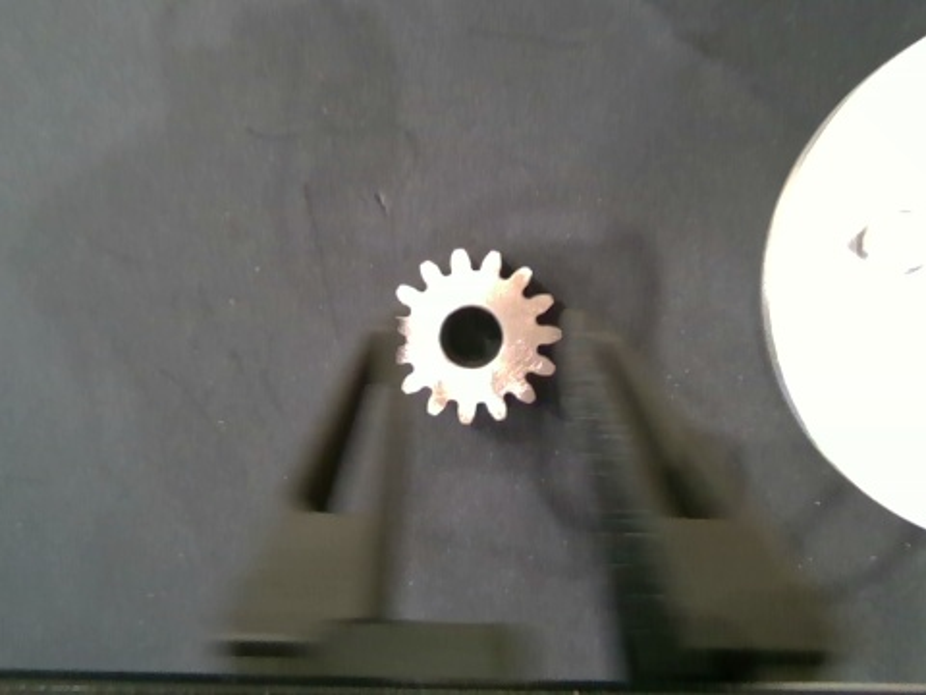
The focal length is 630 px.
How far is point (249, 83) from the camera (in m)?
0.172
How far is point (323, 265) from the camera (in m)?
0.175
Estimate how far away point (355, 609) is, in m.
0.070
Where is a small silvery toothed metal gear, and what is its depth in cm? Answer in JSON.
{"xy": [477, 338], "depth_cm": 16.7}
